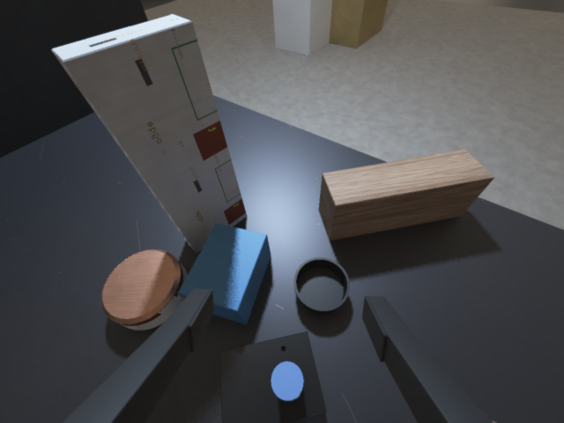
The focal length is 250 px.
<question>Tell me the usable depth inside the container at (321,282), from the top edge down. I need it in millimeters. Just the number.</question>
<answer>18</answer>
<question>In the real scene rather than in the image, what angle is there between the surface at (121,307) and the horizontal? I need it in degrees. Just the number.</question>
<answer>0</answer>
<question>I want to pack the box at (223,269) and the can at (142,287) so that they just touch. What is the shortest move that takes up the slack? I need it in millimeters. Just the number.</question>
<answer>14</answer>
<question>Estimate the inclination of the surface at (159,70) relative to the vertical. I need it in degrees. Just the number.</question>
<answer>0</answer>
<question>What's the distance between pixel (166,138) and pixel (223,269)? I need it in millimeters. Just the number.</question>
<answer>135</answer>
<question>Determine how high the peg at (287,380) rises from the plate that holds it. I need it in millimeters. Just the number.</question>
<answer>60</answer>
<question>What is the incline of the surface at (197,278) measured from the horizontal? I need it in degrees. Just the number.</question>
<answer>0</answer>
